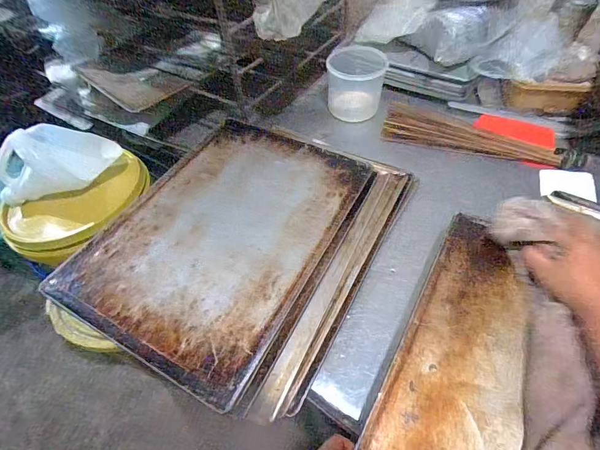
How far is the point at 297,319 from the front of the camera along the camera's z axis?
45.0 centimetres

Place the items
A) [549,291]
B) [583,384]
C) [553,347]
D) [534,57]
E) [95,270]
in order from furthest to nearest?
[534,57] > [95,270] > [549,291] > [553,347] > [583,384]

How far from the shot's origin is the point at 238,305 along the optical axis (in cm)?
46.1

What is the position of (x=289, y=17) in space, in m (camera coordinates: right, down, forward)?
(-0.019, -0.372, 0.612)

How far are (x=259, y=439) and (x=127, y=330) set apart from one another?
0.215 metres

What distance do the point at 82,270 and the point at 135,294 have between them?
0.097m

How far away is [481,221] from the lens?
1.594 feet

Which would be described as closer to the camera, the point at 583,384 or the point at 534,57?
the point at 583,384

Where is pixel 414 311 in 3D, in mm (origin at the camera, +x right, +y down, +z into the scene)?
(137, 104, 408)

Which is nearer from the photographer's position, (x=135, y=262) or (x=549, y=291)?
(x=549, y=291)

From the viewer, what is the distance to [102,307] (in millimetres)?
460

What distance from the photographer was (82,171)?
2.299ft

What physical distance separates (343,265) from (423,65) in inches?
19.54

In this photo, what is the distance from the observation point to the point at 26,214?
664 millimetres

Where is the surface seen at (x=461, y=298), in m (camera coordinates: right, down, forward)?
(0.195, 0.089, 0.414)

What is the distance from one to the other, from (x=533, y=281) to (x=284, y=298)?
30.8 cm

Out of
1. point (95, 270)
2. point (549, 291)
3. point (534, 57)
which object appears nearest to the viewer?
point (549, 291)

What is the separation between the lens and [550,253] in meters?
0.408

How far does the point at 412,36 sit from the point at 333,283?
55.4cm

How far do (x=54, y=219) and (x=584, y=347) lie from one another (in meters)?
0.848

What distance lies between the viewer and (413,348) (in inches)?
15.04

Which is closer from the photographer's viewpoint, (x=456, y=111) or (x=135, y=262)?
(x=135, y=262)

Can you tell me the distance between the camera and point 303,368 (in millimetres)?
420
